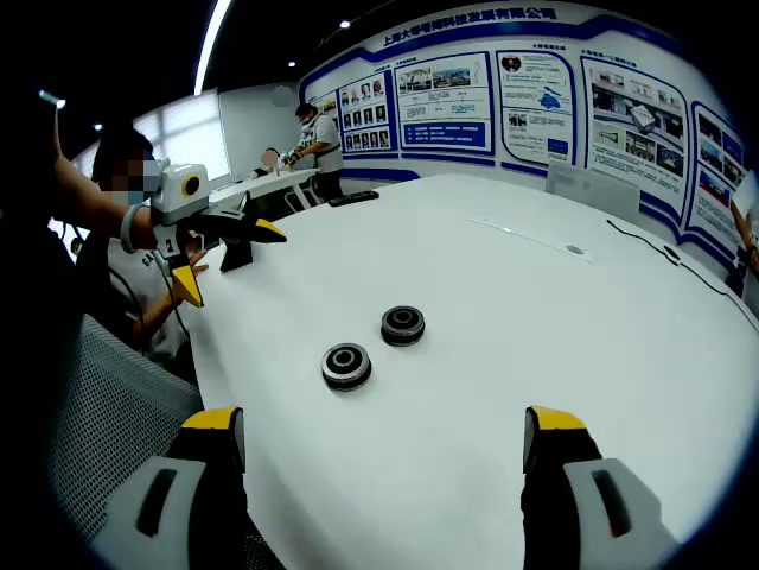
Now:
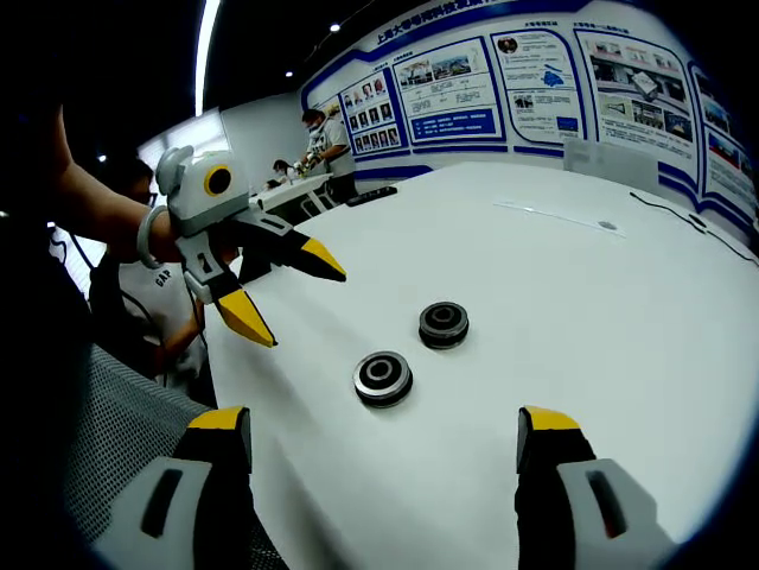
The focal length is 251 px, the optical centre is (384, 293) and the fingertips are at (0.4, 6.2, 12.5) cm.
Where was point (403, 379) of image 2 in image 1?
[363, 367]
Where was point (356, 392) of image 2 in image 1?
[322, 375]
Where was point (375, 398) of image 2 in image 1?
[338, 381]
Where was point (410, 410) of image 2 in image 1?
[369, 394]
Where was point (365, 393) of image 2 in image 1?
[330, 377]
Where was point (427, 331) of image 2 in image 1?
[388, 330]
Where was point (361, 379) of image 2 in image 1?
[327, 364]
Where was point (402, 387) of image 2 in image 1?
[362, 374]
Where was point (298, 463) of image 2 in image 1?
[268, 435]
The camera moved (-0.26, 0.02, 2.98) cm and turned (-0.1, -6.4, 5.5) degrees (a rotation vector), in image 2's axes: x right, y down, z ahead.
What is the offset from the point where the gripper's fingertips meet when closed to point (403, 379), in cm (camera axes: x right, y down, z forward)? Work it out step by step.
Match in image 1: (363, 367)
Lens distortion: too large to triangulate
Estimated depth ~ 16.5 cm
Right of the camera ~ 1.3 cm
Down from the camera ~ 5.9 cm
From the fingertips = (right, down, depth) - fingertips = (1.3, 5.9, 16.5) - (0.4, 6.2, 12.5) = (0.9, -0.3, 4.0) cm
Would closing now pinch that exact spot? no
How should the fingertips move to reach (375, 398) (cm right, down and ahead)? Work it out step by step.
Match in image 1: (338, 381)
Lens distortion: small
Corrected for the turn = (338, 381) rotated by (0.1, 6.4, -5.5) degrees = (375, 382)
Disparity in y = 382 - 398 = -16 px
Pixels from centre = 382 - 293 = 89 px
Depth = (focal length * move down - pixels from centre * move ahead) / disparity = (251 * 0.02 - 89 * 2.98) / (-16) = (5.02 - 265.22) / (-16) = -260.2 / (-16) = 16.3 cm
Right of the camera ~ -0.6 cm
Down from the camera ~ 7.2 cm
From the fingertips = (right, down, depth) - fingertips = (-0.6, 7.2, 16.3) - (0.4, 6.2, 12.5) = (-1.0, 1.0, 3.8) cm
Would closing now pinch that exact spot? no
